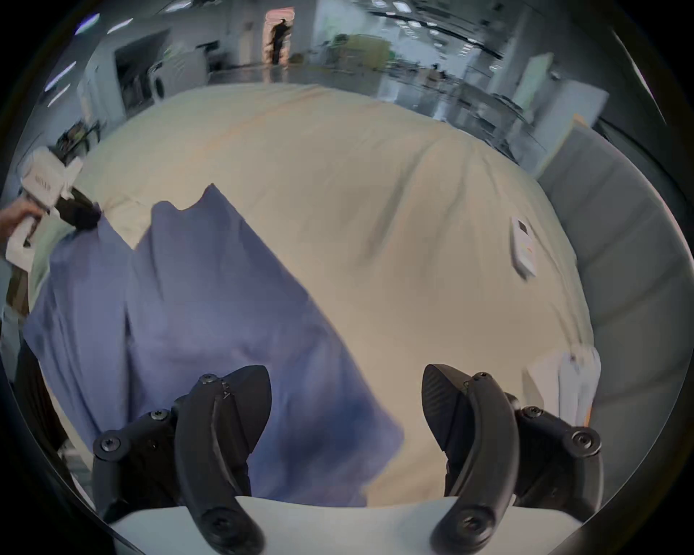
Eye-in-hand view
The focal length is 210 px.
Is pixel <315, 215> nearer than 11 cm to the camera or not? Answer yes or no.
no
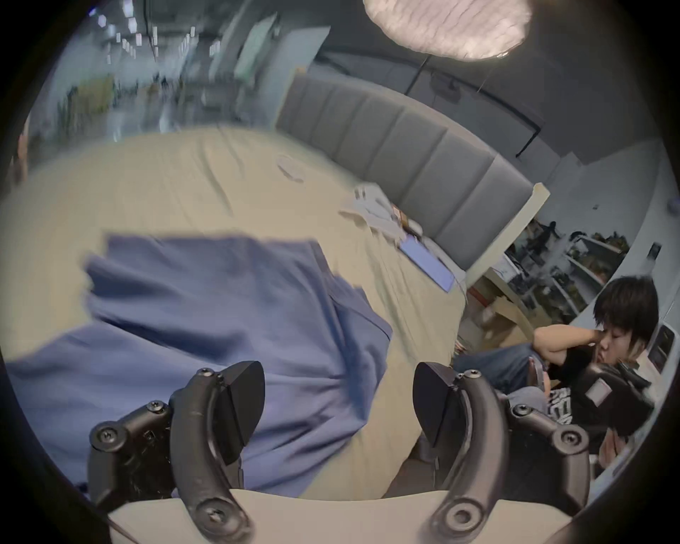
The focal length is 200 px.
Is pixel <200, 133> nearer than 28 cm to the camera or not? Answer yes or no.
no
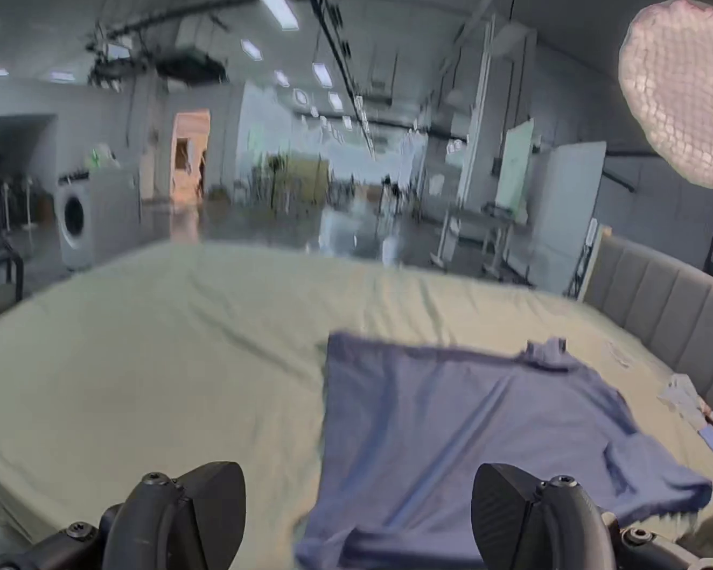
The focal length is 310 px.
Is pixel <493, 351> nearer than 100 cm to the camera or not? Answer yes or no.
yes
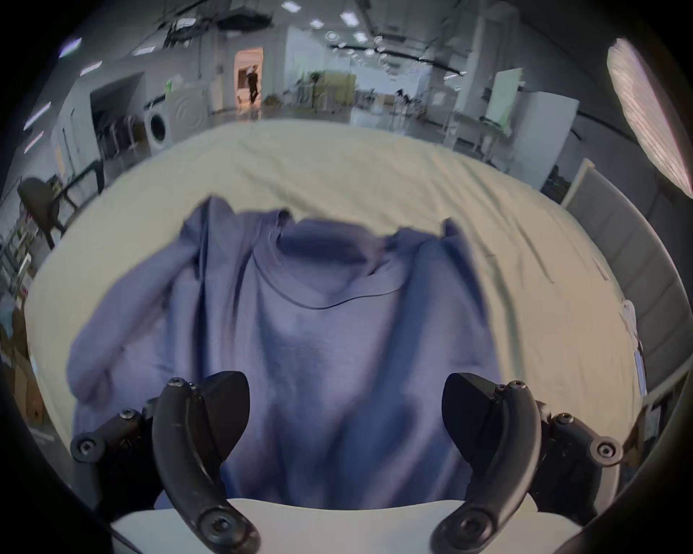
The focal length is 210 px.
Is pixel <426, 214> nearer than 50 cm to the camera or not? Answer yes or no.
yes
